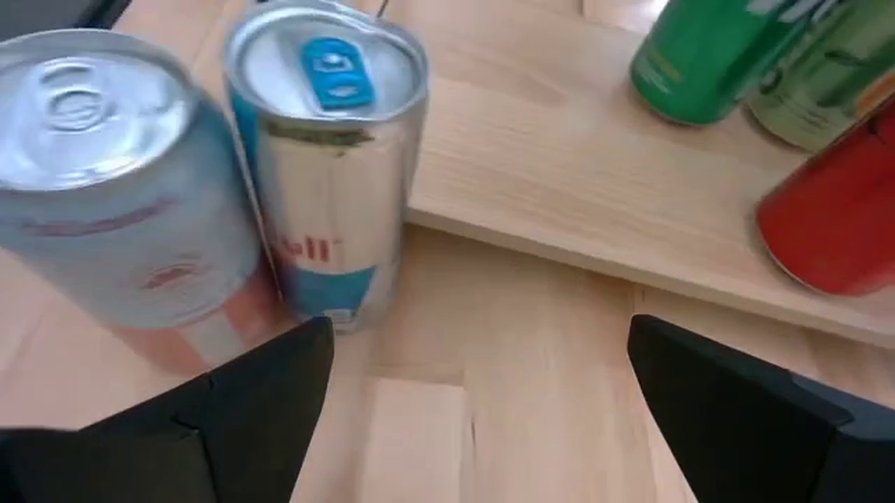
Q1. If this photo were flipped top-to-bottom, on which side would the green can at 831,83 appear, left or right?
A1. right

Q2. Suppose you trimmed away the right half of the picture. Would most of the red can at 828,210 remain?
A2. no

